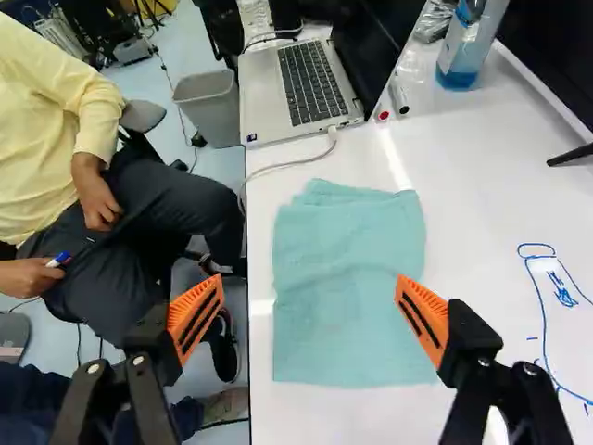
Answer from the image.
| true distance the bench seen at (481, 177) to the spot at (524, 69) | 29.7 centimeters |
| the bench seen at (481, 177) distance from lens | 31.4 centimeters |
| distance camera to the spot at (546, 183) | 29.6 centimeters |
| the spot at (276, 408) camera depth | 22.3 centimeters |
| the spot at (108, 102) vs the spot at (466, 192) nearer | the spot at (466, 192) |
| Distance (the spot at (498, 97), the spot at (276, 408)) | 57.7 centimeters |
